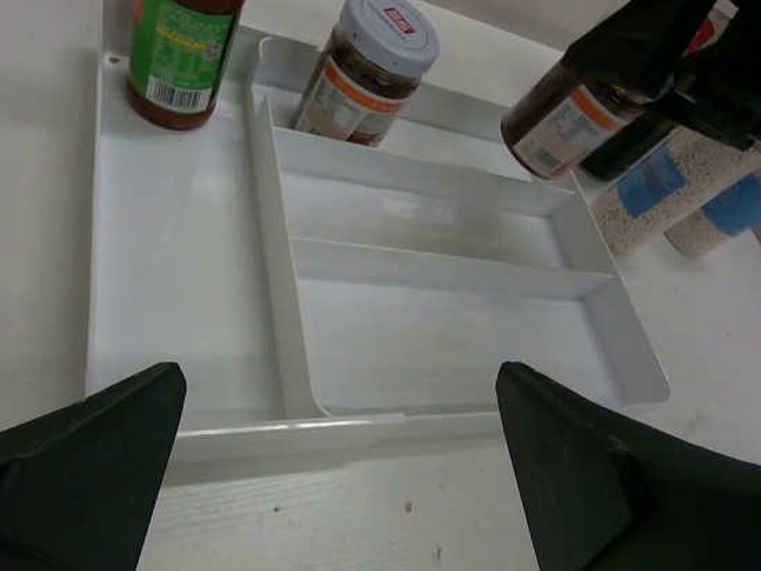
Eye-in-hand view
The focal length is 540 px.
is the white-lidded jar seen at 382,46 on the gripper's right side
yes

Looking down the gripper's axis, how far ahead of the tips is the white-lidded jar seen at 382,46 in centimetres? Don't use digits.
twenty-two centimetres

How much more must the gripper move forward for its fingers to be level with the white divided tray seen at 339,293 in centimetres? Don't use digits.
thirteen centimetres

